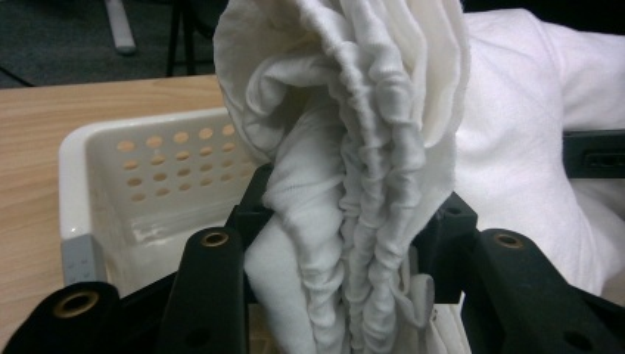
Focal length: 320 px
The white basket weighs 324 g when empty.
The point at (457, 226): less than 0.13 metres from camera? Yes or no? yes
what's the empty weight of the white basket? 324 g
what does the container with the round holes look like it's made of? It looks like it's made of plastic.
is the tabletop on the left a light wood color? Yes, the tabletop is a light wood color.
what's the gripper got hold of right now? Gathered white fabric
The cloth at (354, 214) nearer to the lens than the basket wall at (162, 168)? Yes or no? yes
